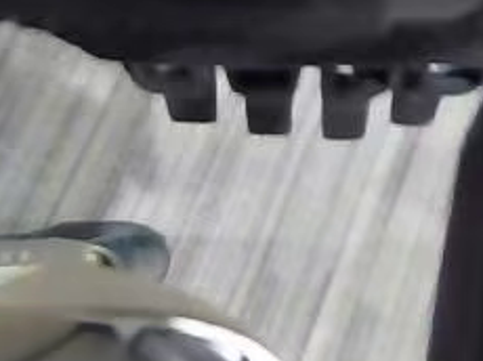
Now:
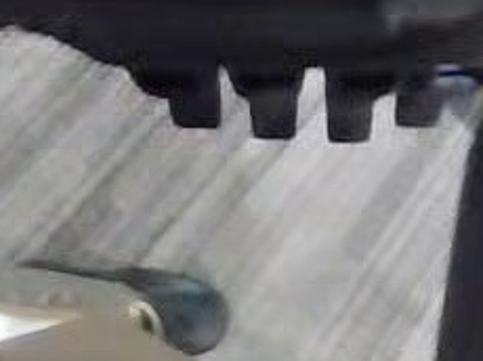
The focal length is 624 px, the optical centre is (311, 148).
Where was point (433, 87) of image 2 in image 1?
on the gripper
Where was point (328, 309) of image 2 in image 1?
out of view
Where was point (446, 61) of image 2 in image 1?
on the gripper
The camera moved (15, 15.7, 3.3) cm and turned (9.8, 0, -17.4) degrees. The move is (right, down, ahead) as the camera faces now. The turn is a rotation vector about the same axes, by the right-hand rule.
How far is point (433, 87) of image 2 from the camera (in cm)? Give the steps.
Same point in image 1: it moves with the camera, so can't triangulate
Estimated depth ~ 13.2 cm
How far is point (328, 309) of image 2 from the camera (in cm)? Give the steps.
Same point in image 1: out of view, so can't triangulate
Estimated depth ~ 55.8 cm
